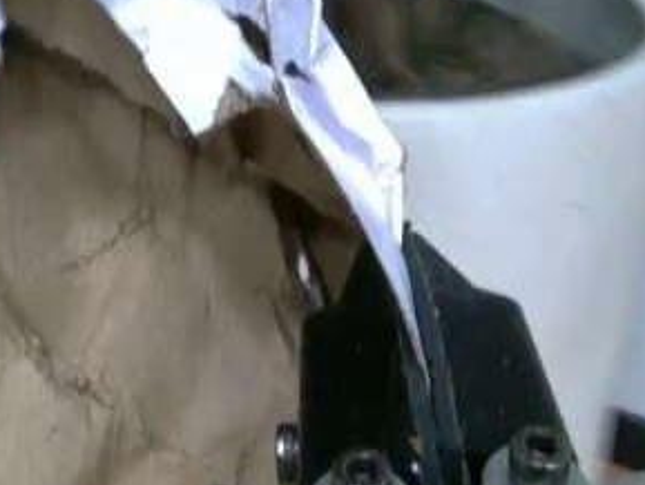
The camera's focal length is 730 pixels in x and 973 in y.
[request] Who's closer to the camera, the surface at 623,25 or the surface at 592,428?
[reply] The surface at 592,428.
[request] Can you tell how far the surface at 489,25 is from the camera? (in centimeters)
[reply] 64.5 cm.
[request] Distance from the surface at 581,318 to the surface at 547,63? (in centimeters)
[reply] 23.1 cm.
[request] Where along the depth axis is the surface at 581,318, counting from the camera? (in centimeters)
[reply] 45.8 cm.
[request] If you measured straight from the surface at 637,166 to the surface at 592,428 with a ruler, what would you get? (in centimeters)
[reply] 14.0 cm.
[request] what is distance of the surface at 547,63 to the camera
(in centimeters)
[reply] 63.0 cm.
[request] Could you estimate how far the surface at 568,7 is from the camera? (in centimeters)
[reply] 65.4 cm.
